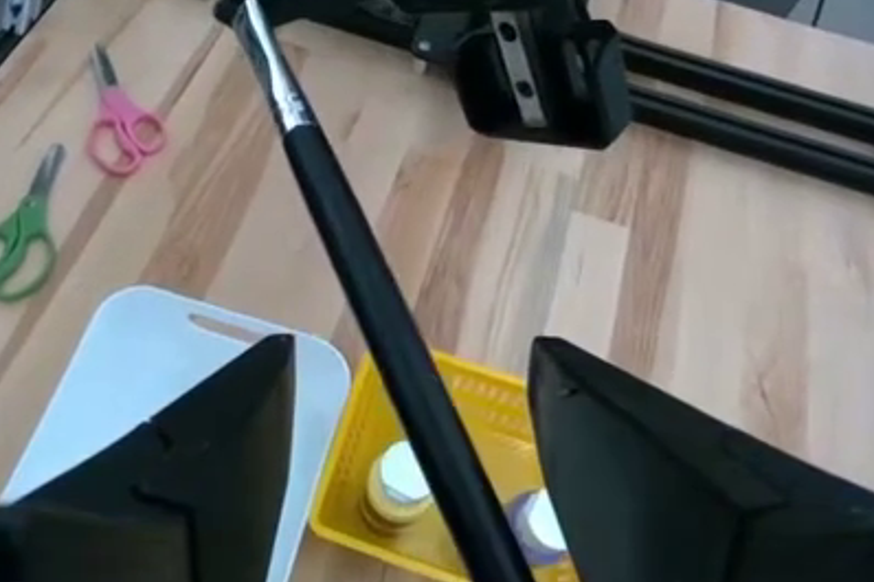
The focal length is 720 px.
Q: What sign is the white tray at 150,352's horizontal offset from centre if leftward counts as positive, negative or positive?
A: positive
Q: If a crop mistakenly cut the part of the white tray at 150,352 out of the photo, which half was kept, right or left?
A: right
